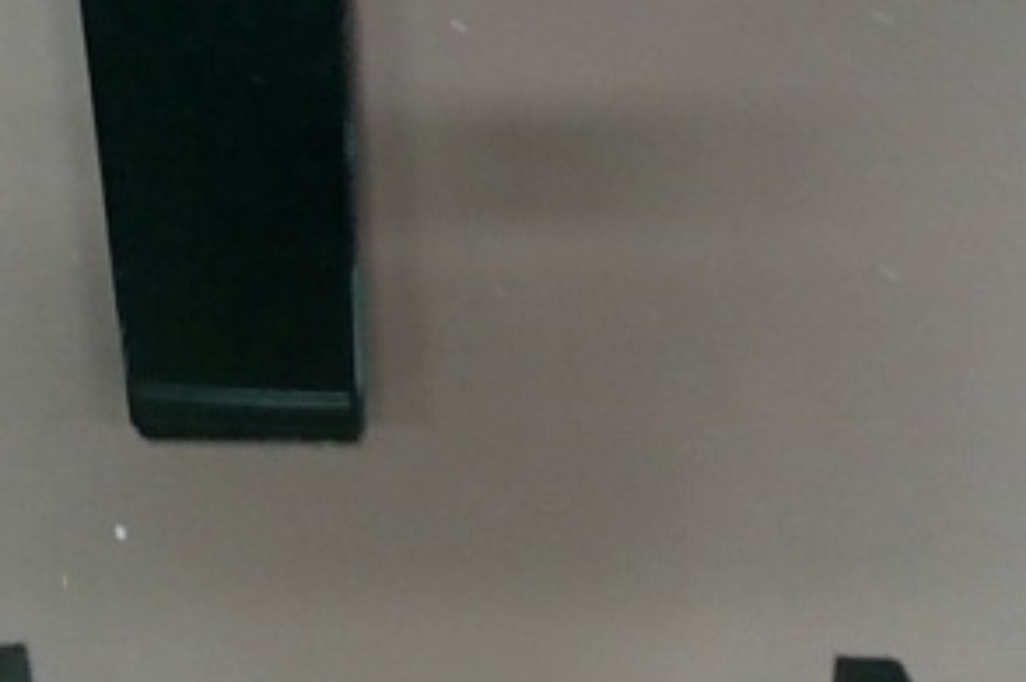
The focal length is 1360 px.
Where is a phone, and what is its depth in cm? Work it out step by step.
Location: (218, 29)
Endpoints: (104, 188), (355, 178)
Apparent size = √((355 − 104)² + (188 − 178)²) = 251 px
True size ≈ 7.1 cm
Distance = focal length × true size / apparent size = 1360 × 7.1 / 251 = 38.5 cm
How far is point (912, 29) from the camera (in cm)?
37.7
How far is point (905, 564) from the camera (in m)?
0.452
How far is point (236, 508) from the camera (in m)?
0.438
